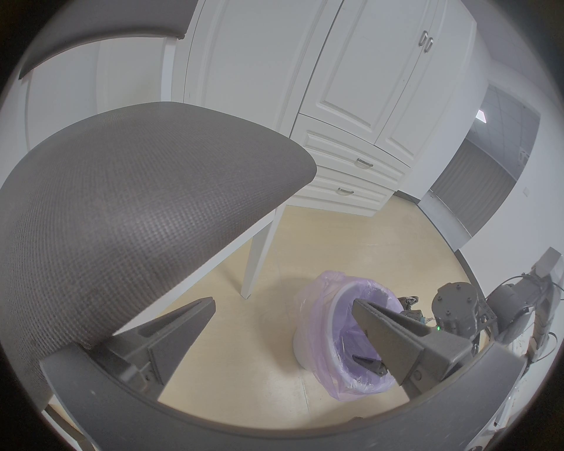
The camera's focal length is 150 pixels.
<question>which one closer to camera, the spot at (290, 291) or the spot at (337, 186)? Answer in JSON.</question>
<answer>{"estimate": "spot at (290, 291)"}</answer>
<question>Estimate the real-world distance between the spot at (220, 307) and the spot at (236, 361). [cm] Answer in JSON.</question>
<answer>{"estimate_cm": 15.8}</answer>
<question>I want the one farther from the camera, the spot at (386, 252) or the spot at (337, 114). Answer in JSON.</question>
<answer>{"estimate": "spot at (386, 252)"}</answer>
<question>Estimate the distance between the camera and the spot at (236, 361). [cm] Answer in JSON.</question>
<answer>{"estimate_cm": 30.5}</answer>
